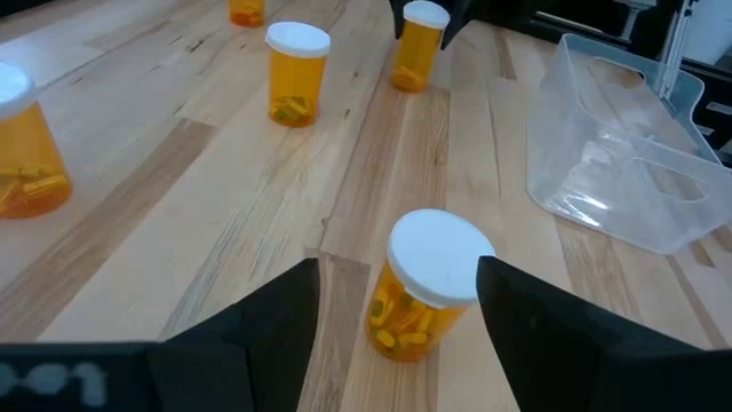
Query: To line the hand up with the pill bottle seen at (x=426, y=292), how far left or right, and how far up or down? [centimeters] A rough figure will do.
Result: right by 1 centimeter, down by 2 centimeters
Query: Tell me whether the white cap seen at (x=438, y=245) is left or right of the end effector.
Result: right
Query: what's the forward distance to the white cap seen at (x=438, y=245) from the fingertips along the approach axis
[centimeters] A rough figure will do.
Result: 4 centimeters
Query: How far away does the pill bottle seen at (x=426, y=292) sit from the point where this was shot? [centimeters] A rough figure will do.
Result: 14 centimeters
